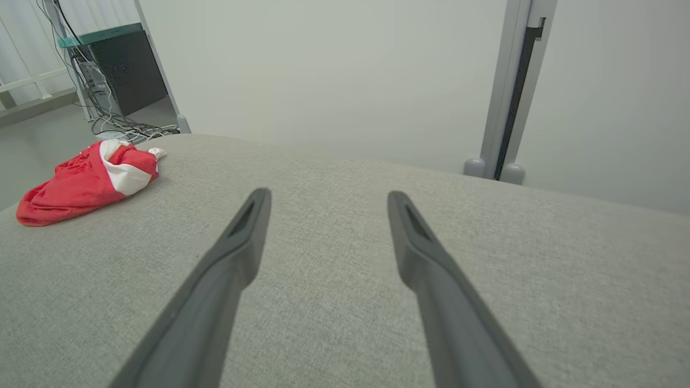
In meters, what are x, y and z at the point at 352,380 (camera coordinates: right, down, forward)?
(0.004, 0.106, 0.171)

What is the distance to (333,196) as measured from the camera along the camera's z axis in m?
0.322

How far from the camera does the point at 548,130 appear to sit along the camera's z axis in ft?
1.706

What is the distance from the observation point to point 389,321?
19.7 cm

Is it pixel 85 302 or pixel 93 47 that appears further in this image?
pixel 93 47

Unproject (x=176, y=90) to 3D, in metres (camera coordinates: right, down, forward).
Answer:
(-0.562, -0.348, 0.945)

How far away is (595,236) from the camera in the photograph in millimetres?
256

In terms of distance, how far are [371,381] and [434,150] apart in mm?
540

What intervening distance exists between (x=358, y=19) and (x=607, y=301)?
56.7 centimetres

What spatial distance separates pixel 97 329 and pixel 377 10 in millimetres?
603

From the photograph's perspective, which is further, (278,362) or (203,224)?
(203,224)

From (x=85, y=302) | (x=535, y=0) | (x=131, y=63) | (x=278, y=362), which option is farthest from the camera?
(x=131, y=63)

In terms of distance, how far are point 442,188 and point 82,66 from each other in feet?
7.433

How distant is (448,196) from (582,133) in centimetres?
35.8

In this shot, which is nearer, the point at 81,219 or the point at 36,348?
the point at 36,348

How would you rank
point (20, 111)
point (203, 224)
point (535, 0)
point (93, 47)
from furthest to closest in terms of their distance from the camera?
point (20, 111)
point (93, 47)
point (535, 0)
point (203, 224)

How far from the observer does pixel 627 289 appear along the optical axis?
207 millimetres

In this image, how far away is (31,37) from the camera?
6.614 ft

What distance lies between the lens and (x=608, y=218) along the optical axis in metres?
0.277

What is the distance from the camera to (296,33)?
0.635 meters

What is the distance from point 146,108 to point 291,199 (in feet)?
6.992

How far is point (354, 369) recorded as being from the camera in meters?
0.176

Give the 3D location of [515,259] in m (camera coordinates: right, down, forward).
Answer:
(0.132, 0.050, 0.234)
